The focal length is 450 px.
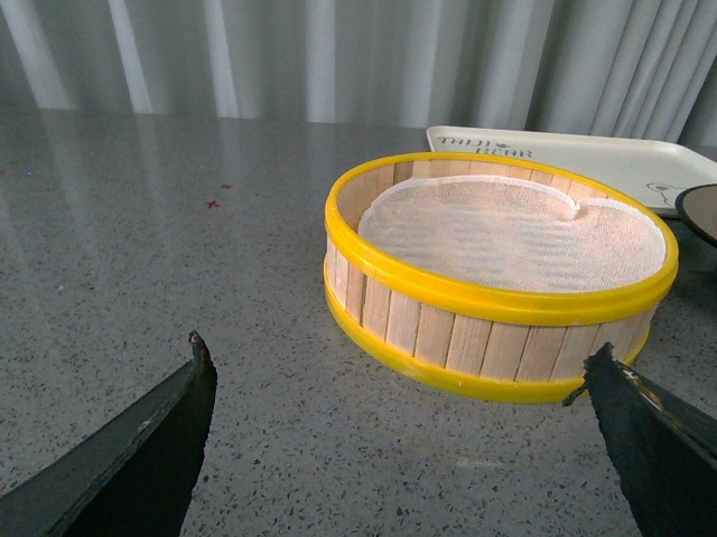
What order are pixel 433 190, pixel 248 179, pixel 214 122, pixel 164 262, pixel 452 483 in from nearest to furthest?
pixel 452 483
pixel 164 262
pixel 433 190
pixel 248 179
pixel 214 122

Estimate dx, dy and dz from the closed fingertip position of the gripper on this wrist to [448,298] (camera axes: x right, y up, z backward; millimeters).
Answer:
(33, 11, -108)

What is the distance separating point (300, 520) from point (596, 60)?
72.6 cm

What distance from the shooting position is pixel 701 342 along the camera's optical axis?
287 mm

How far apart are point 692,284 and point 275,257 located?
32.7 cm

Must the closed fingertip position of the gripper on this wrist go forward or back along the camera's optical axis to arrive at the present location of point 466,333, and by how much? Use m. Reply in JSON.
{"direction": "forward", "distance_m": 0.115}

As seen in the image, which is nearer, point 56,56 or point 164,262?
point 164,262

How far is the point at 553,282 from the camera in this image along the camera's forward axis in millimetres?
286

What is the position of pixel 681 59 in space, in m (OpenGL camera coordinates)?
(0.480, 0.320, -0.658)

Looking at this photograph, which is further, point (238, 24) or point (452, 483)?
point (238, 24)

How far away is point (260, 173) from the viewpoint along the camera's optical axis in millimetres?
511

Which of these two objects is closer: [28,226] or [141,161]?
[28,226]

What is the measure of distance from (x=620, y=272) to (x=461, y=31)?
19.67 inches

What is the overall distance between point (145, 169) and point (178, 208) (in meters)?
0.130

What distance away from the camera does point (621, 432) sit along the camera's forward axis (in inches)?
3.45

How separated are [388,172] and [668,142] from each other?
1.881ft

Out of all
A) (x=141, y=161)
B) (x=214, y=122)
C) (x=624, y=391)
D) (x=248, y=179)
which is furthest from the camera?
(x=214, y=122)

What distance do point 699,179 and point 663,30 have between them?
0.732 feet

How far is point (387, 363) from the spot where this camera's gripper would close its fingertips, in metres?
0.150

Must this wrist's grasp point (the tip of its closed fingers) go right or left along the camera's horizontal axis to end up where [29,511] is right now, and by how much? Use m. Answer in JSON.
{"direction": "left", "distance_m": 0.052}

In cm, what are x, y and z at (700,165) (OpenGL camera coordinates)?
(47.9, 15.5, -62.0)

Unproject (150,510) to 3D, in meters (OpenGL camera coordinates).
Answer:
(-0.035, -0.039, -0.074)

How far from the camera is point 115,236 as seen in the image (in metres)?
0.370

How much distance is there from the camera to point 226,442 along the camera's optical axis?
8.06 inches

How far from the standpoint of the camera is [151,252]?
34.8 cm

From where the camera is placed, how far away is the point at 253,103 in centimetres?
71.5

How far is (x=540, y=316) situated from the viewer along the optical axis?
20.3 centimetres
